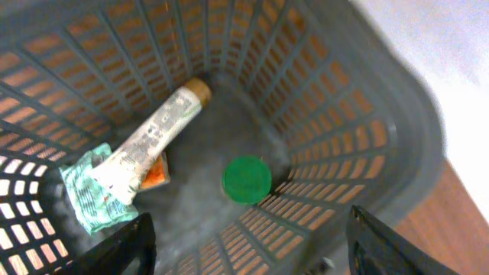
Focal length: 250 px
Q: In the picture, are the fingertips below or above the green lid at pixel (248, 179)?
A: below
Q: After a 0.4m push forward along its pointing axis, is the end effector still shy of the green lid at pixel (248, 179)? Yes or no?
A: no
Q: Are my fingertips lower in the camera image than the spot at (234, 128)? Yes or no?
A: yes
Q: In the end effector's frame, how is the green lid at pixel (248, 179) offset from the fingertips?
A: right by 0.004m, down by 0.125m, forward by 0.205m
